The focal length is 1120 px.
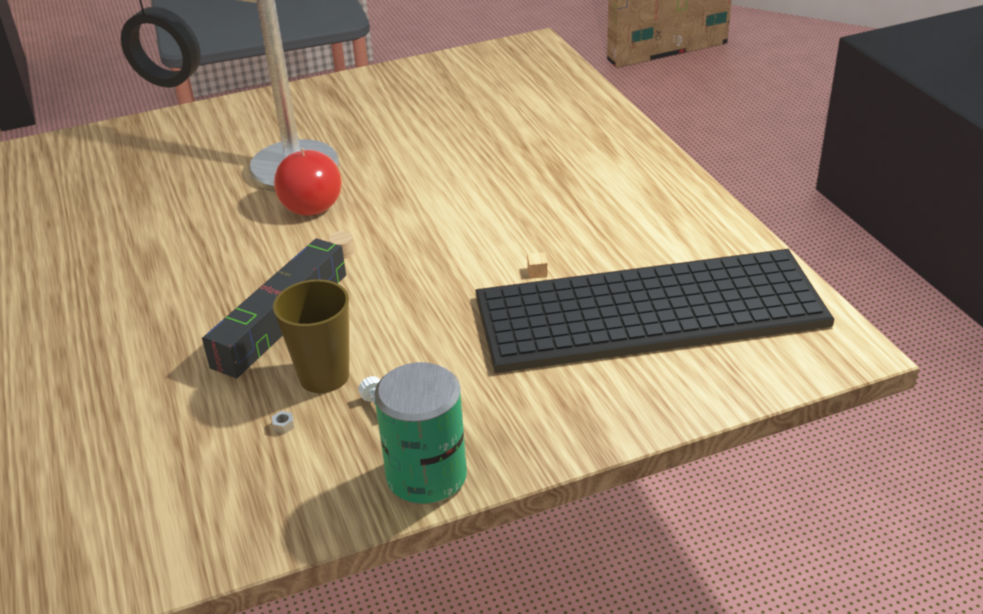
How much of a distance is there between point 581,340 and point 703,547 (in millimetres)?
791

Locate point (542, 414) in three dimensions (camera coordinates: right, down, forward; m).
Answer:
(0.049, 0.104, 1.085)

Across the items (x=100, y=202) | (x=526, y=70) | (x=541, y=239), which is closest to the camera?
(x=541, y=239)

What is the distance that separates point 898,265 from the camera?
238.2 centimetres

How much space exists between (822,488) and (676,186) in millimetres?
750

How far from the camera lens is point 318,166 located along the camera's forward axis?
1.340m

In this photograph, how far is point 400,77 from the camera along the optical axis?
5.477 ft

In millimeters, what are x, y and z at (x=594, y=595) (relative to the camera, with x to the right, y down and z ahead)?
(160, 448, 1742)

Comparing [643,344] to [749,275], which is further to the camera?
[749,275]

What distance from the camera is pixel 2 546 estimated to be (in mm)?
983

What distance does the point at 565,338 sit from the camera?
3.766 feet

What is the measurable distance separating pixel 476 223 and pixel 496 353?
0.261 meters

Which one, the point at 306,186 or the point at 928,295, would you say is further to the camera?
the point at 928,295

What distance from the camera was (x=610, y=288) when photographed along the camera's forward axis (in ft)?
3.977

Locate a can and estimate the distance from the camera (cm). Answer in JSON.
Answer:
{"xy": [421, 432], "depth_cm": 94.2}

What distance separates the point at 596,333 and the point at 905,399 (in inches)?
44.26

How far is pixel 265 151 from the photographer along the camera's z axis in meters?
1.484

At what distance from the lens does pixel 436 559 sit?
1.810m
